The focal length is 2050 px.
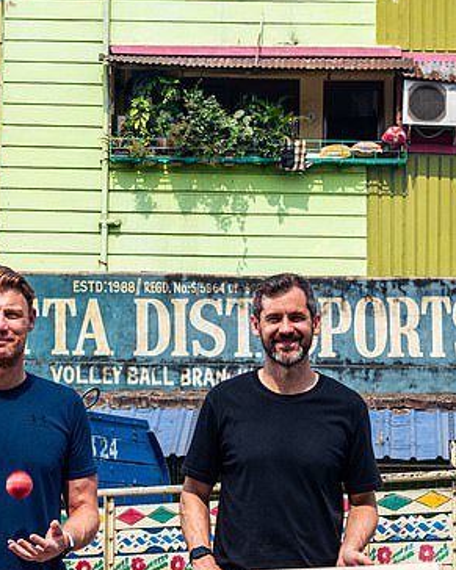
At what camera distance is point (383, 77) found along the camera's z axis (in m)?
22.8

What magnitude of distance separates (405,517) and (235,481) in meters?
3.12

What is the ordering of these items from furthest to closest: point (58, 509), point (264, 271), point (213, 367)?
1. point (264, 271)
2. point (213, 367)
3. point (58, 509)

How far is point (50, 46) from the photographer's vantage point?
2302 cm

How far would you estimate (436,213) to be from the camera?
73.9 feet

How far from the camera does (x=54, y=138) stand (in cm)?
2289

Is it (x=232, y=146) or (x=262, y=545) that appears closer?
(x=262, y=545)

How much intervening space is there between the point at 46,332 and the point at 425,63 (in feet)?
20.2

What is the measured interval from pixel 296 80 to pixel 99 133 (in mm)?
2273

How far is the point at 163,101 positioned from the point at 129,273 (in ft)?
15.3

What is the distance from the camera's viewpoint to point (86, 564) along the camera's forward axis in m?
10.3

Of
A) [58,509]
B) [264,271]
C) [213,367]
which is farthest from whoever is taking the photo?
[264,271]

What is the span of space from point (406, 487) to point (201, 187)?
12738mm

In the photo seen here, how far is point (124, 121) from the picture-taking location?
74.6ft

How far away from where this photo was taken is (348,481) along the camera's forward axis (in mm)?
7000

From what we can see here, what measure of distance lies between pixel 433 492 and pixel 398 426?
788 centimetres

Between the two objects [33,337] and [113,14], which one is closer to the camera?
[33,337]

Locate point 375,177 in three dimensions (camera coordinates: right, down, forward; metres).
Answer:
(1.61, -1.17, 22.66)

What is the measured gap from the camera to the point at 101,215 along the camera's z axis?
22.6m

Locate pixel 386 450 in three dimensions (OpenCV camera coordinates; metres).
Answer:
(1.33, 1.39, 17.26)

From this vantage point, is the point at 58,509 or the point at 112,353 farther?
the point at 112,353

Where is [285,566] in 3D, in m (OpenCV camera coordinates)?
(0.19, 0.93, 6.78)

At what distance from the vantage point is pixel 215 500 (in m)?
10.1
